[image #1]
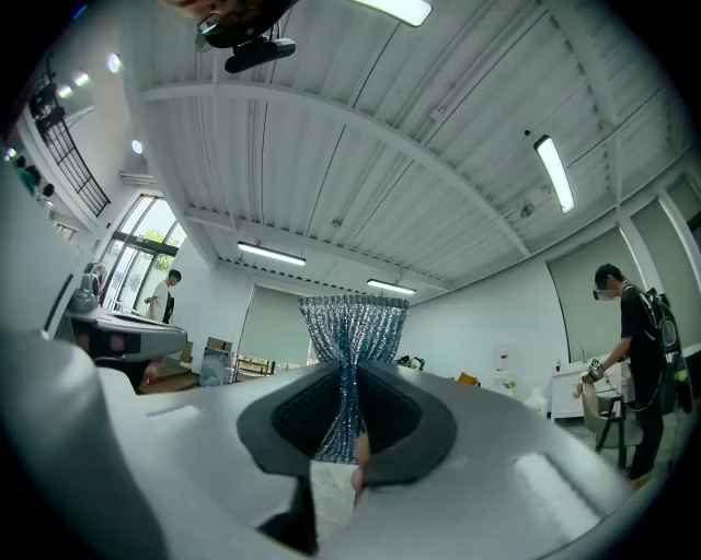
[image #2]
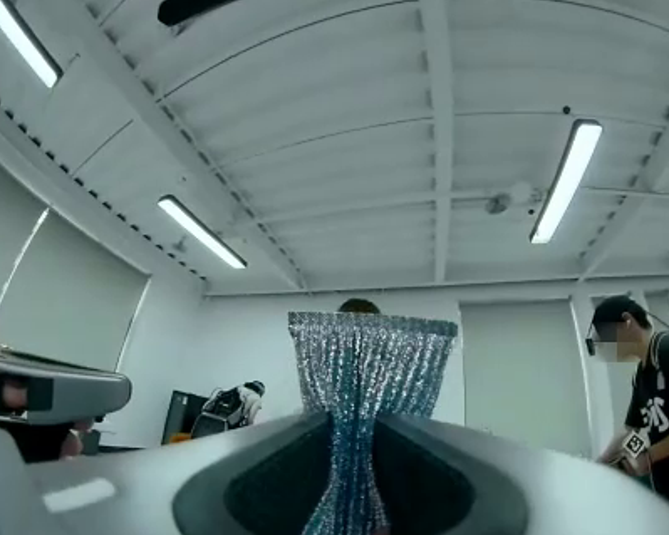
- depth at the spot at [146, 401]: 2.8 m.
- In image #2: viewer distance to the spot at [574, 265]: 2.3 m.
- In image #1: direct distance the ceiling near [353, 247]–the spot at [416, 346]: 3.3 m.
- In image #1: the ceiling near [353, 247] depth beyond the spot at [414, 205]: 0.9 m.
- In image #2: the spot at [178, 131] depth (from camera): 1.7 m.
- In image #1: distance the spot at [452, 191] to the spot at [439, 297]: 3.0 m.
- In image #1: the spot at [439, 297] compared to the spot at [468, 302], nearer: The spot at [468, 302].
